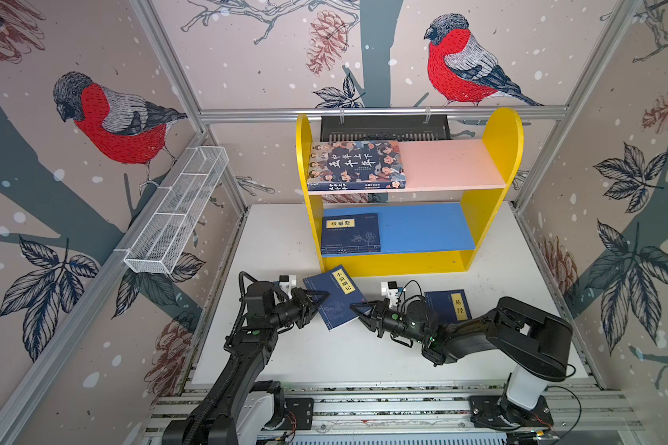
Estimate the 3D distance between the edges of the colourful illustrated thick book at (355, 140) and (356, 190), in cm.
17.2
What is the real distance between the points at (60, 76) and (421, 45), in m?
0.82
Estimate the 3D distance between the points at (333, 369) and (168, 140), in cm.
80.6
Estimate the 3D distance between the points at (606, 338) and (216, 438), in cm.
98.1
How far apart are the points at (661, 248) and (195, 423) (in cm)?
95.7
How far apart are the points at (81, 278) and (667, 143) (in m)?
1.26
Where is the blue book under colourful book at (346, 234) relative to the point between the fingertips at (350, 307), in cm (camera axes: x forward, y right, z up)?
14.8, -2.2, 19.6
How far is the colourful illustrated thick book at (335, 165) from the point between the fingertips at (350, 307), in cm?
37.6
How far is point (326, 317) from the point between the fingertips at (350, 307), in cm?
7.0
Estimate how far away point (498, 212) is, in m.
0.79
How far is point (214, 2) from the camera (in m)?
0.74
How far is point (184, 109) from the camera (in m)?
0.90
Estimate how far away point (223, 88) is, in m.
0.89
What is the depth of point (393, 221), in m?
0.98
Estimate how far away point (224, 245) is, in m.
1.15
